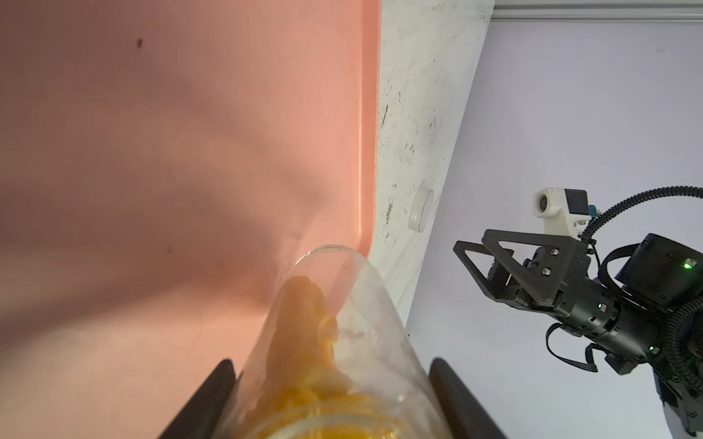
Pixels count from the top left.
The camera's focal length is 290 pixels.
Tell me the distance from the viewpoint to point [226, 207]. [meters] Somewhere near 0.121m.
From where this photo was taken, how far away is point [90, 242] in meters? Around 0.080m.
Tell me which of point [424, 258] and point [46, 240] is more distant from the lens. Point [424, 258].
Need depth of point [138, 164] from the camera. [meters] Estimated at 0.086m.
distance point [46, 240] and point [90, 242]
[meters] It comes to 0.010m.
how about point [72, 391], is it farther than 0.05m from the camera yes
